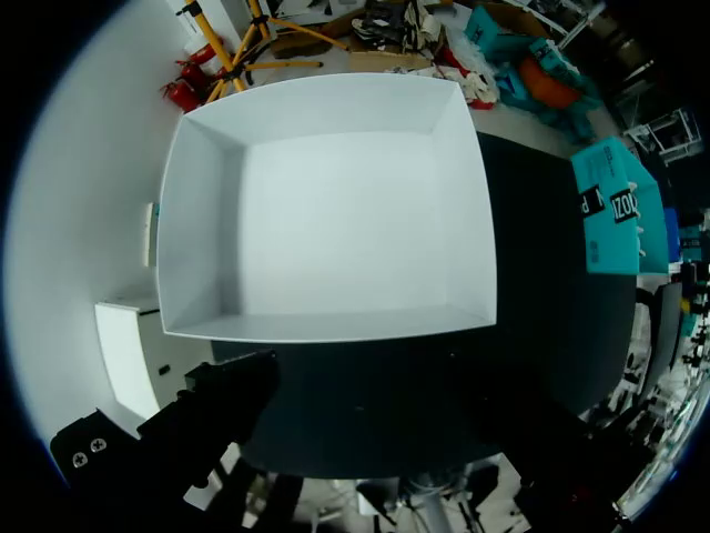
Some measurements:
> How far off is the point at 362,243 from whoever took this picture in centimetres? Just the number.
34.4
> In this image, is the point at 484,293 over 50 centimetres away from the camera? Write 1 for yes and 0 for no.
0
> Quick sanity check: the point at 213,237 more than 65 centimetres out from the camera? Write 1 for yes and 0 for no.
0
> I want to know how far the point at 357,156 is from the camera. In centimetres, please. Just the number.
34.1
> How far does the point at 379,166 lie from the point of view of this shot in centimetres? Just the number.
34.2
